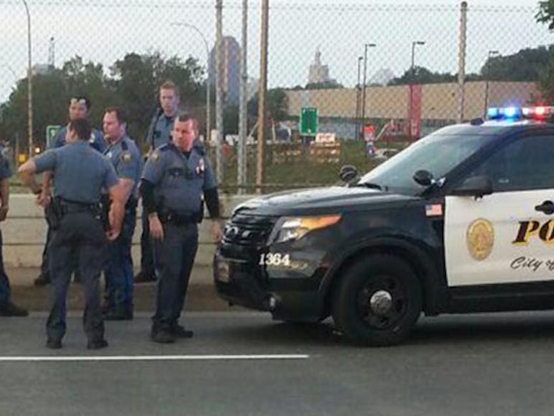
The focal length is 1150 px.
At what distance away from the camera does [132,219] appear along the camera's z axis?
10.2 metres

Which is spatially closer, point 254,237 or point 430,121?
point 254,237

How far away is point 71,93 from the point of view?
50.8ft

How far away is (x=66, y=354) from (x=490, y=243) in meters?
3.12

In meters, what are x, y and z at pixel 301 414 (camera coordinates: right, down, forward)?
(0.14, 1.14, 6.33)

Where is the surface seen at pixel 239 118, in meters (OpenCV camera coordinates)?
(-0.43, -1.04, 13.39)

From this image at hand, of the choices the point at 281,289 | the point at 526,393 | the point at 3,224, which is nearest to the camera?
the point at 526,393

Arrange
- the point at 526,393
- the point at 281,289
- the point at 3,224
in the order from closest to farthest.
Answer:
the point at 526,393, the point at 281,289, the point at 3,224

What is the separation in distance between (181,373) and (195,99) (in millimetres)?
13642

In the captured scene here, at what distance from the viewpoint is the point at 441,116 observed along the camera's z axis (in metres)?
12.3

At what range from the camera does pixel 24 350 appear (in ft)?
26.9

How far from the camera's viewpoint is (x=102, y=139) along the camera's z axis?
1045 centimetres

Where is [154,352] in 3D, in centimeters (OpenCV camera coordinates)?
(-86, 102, 811)

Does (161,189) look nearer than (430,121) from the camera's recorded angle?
Yes

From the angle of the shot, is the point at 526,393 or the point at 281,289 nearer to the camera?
the point at 526,393

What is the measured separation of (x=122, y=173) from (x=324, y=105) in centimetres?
535

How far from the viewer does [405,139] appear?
11.9 metres

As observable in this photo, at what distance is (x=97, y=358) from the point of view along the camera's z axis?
25.9 feet

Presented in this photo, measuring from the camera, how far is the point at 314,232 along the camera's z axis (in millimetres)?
8076

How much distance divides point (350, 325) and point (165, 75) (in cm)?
1105

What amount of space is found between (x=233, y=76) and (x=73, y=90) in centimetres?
336

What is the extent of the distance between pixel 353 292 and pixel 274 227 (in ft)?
2.37

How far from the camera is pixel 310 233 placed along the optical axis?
8.07 metres
